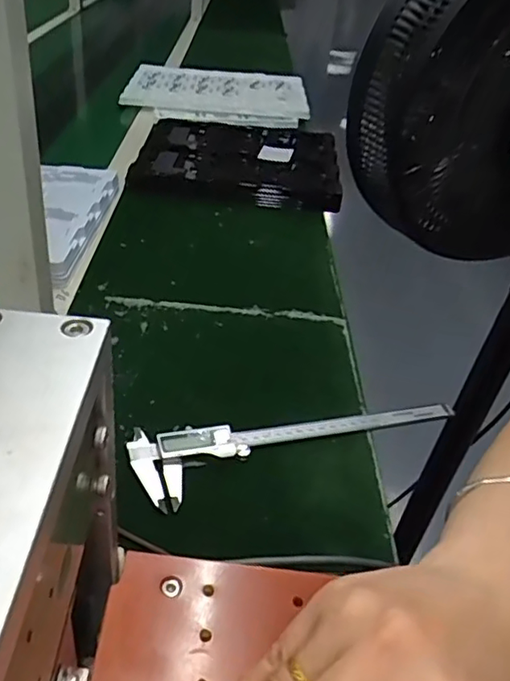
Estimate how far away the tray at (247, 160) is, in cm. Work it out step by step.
Edge pixels: (129, 170), (342, 187)
Actual span ~ 35.6 cm
Apparent span = sqrt((342 - 129)**2 + (187 - 170)**2) = 214 px
Focal length ~ 580 px
Depth = focal length * actual span / apparent span = 580 * 35.6 / 214 = 96.5 cm
